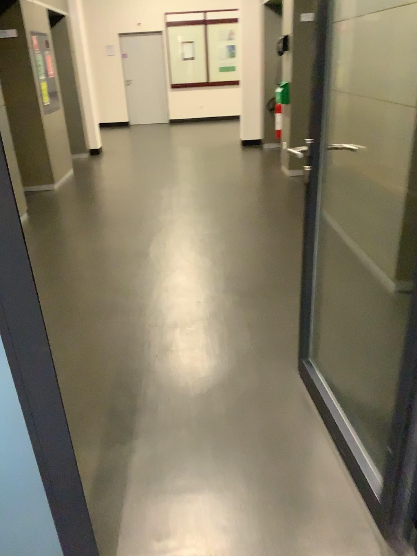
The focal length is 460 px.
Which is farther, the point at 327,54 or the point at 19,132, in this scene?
the point at 19,132

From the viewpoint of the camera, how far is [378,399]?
6.62ft

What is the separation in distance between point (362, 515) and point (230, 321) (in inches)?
52.8

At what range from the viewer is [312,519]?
150 centimetres

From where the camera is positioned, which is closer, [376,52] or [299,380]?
[299,380]

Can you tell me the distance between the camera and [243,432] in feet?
6.16

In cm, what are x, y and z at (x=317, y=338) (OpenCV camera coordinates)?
(50, 31, 212)

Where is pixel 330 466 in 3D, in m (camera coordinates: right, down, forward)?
(0.45, 0.72, 1.70)

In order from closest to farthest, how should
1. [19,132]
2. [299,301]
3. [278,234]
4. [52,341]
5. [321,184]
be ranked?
[321,184]
[299,301]
[52,341]
[278,234]
[19,132]

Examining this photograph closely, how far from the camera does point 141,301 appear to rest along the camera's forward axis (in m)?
2.96

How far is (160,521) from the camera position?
152cm

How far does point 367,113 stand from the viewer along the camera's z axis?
315cm

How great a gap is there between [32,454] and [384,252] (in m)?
2.51

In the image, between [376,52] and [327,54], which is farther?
[376,52]

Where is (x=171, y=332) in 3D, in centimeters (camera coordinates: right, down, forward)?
(-20, 34, 262)

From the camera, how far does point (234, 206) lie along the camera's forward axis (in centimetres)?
477

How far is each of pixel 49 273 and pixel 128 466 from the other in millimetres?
2073

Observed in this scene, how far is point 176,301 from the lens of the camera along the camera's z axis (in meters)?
2.94

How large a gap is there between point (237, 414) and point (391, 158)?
184 cm

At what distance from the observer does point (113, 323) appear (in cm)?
273

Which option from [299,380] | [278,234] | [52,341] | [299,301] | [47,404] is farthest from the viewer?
[278,234]

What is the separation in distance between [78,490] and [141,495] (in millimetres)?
556

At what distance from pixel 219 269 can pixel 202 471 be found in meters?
1.82
